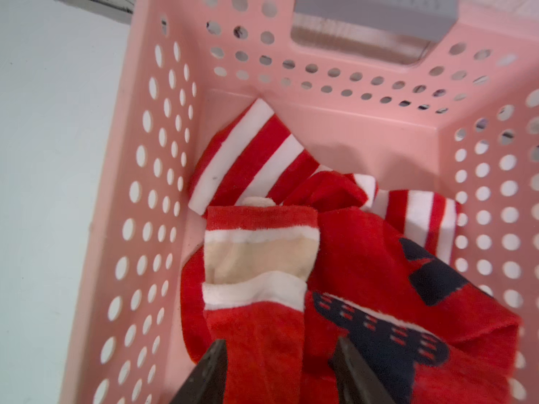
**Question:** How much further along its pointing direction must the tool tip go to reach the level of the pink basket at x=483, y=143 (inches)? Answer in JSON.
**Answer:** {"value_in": 4.0}

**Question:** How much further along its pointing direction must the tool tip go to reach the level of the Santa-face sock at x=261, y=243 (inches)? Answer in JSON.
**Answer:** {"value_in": 1.8}

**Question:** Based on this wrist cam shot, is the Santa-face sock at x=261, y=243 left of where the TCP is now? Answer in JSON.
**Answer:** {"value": true}

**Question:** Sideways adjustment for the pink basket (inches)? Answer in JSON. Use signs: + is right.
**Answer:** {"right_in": 5.2}

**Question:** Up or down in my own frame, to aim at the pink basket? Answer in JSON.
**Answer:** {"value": "up"}

